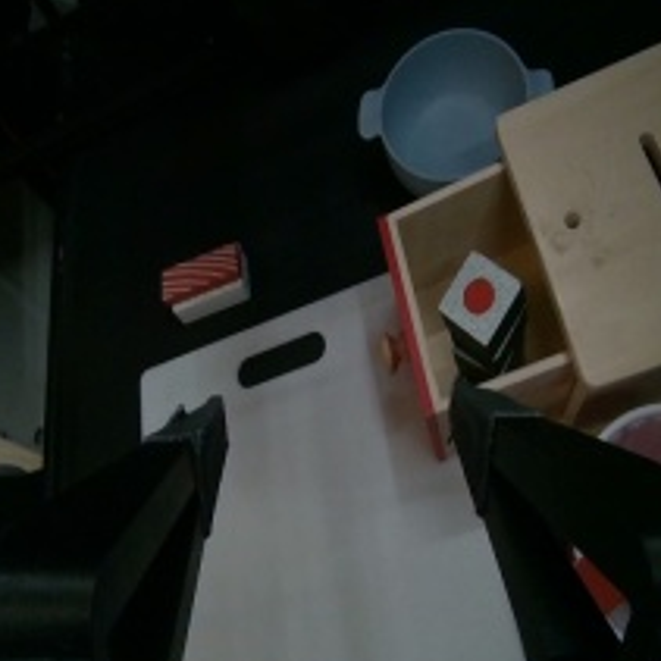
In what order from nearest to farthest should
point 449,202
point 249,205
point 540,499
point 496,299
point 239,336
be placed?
point 540,499, point 496,299, point 449,202, point 239,336, point 249,205

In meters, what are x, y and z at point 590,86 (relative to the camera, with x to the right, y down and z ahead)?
(0.168, -0.118, 0.325)

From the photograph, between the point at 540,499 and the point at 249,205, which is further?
the point at 249,205

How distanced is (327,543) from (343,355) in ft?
0.393

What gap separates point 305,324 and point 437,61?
223 millimetres

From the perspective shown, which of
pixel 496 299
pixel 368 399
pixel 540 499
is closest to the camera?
pixel 540 499

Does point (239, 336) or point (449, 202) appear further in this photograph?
point (239, 336)

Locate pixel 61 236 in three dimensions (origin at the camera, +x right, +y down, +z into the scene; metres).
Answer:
(-0.317, -0.083, 0.567)

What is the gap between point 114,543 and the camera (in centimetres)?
7.5

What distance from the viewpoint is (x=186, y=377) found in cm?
45.9

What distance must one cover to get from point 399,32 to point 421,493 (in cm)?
37.4

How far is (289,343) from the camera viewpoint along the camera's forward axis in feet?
1.456

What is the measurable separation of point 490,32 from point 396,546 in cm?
39.4

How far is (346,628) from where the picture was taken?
0.352 metres

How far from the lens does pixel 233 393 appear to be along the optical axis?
44.1 centimetres

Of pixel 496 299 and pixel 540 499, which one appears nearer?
pixel 540 499

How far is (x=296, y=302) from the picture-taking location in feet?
1.500

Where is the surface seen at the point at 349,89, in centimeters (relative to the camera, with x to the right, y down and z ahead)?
(2.0, -19.3, 53.1)

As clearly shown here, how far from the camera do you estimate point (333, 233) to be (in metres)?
0.473

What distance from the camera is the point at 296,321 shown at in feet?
1.478

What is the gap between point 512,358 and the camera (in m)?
0.342

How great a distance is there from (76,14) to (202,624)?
65.6 cm

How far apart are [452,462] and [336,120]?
11.56 inches
